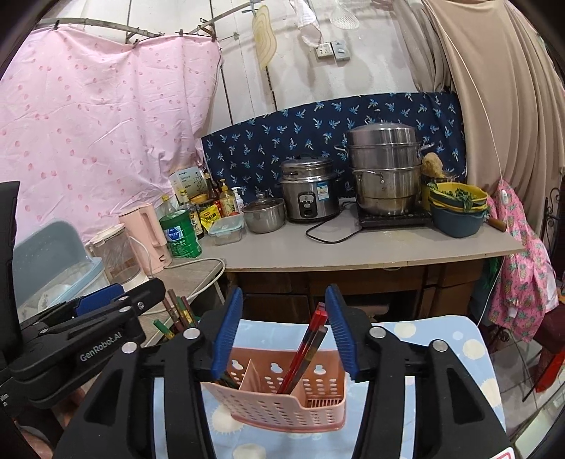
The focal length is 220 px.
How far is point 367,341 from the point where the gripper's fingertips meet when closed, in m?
0.063

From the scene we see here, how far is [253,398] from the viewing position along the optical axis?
0.637 ft

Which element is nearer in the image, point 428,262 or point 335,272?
point 428,262

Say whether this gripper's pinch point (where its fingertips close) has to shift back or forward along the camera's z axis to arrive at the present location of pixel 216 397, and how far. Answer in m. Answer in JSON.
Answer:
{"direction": "forward", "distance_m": 0.110}

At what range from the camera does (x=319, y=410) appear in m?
0.193

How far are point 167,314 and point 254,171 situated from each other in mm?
923

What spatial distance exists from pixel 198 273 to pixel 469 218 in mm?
872

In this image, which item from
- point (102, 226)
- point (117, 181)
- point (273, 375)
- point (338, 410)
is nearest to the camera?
point (338, 410)

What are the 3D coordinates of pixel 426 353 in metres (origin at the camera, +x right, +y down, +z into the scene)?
(0.056, 0.045, 0.063)

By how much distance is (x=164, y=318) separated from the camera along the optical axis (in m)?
0.451

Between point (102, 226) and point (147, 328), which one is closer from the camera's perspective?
point (147, 328)

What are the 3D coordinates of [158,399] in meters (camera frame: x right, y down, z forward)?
(-0.251, 0.324, 0.292)

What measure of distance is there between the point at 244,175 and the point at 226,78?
64.2cm

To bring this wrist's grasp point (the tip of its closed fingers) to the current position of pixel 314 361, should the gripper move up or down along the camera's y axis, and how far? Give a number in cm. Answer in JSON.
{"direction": "down", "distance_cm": 11.5}

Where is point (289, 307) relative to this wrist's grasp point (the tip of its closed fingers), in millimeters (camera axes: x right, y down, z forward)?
(19, 248, 731)

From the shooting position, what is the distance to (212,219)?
3.336 ft

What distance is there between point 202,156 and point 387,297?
1321 millimetres

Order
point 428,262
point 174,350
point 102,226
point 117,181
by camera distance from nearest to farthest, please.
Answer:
1. point 174,350
2. point 428,262
3. point 102,226
4. point 117,181

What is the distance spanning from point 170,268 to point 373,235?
0.721 m

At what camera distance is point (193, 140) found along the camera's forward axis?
1.061 meters

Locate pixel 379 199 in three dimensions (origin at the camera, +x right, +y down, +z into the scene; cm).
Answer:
(33.2, -13.3, 70.8)

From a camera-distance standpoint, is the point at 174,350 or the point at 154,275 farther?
the point at 154,275

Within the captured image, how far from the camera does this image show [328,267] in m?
0.601

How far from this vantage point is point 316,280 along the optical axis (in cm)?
74.0

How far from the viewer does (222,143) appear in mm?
1137

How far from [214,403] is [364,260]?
0.515 meters

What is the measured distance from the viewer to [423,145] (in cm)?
83.3
